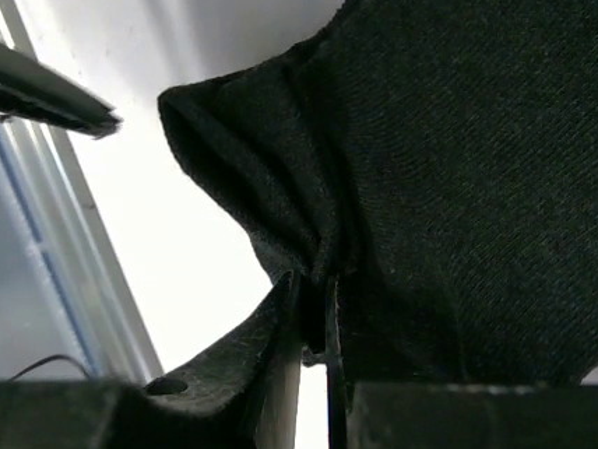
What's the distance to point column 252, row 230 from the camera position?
Roughly 15cm.
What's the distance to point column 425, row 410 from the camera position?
Roughly 3cm.
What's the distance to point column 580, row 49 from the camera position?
Roughly 9cm.
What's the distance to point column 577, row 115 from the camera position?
Roughly 10cm.
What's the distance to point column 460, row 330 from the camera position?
Roughly 12cm.
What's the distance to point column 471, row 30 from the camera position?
Roughly 11cm.
